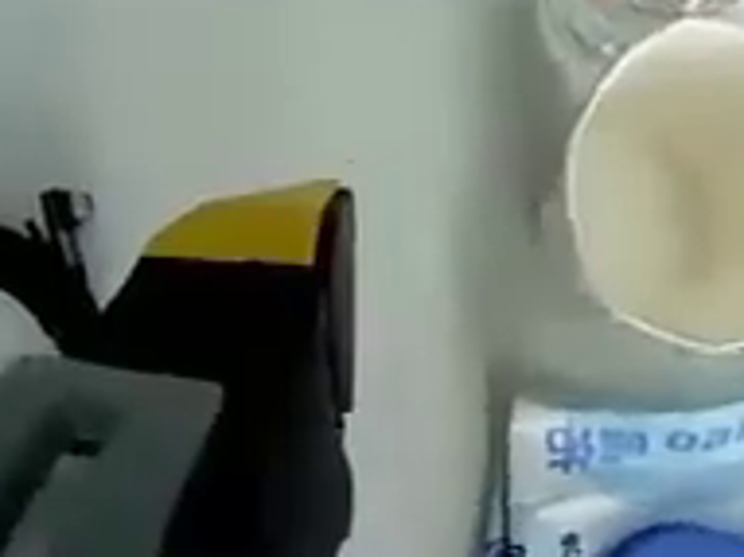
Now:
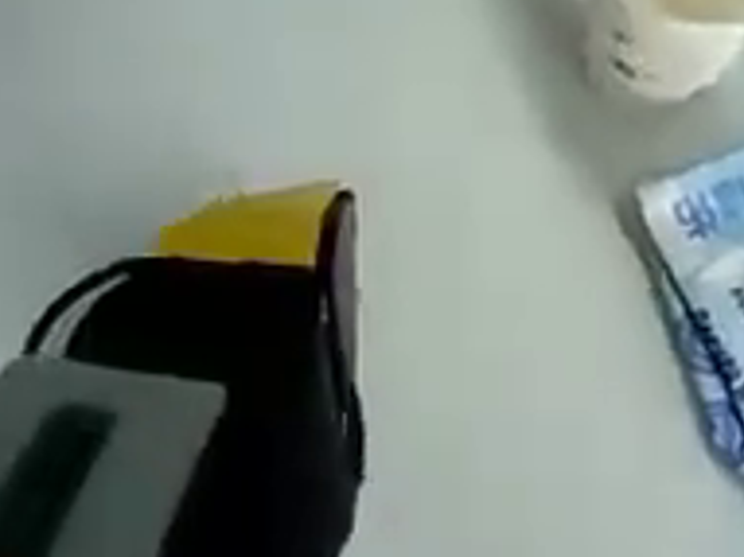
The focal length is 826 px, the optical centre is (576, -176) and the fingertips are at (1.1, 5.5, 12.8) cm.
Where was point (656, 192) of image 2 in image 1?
[534, 415]
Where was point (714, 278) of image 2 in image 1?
[553, 518]
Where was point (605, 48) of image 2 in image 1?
[567, 213]
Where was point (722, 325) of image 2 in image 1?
out of view
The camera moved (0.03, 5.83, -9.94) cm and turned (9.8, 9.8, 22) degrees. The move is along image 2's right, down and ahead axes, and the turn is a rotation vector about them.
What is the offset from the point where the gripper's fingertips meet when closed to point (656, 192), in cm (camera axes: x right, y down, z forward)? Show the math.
Same point in image 1: (534, 415)
Lens distortion: too large to triangulate
Depth ≈ 24.4 cm
Right of the camera ≈ 2.5 cm
Down from the camera ≈ 11.8 cm
Offset = (right, down, depth) - fingertips = (2.5, 11.8, 24.4) - (1.1, 5.5, 12.8) = (1.4, 6.3, 11.6) cm
Between the fingers? no
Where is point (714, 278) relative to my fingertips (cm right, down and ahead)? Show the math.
Same point in image 1: (553, 518)
Lens distortion: too large to triangulate
Depth ≈ 23.0 cm
Right of the camera ≈ 4.4 cm
Down from the camera ≈ 14.4 cm
Offset = (right, down, depth) - fingertips = (4.4, 14.4, 23.0) - (1.1, 5.5, 12.8) = (3.3, 8.9, 10.2) cm
Between the fingers? no
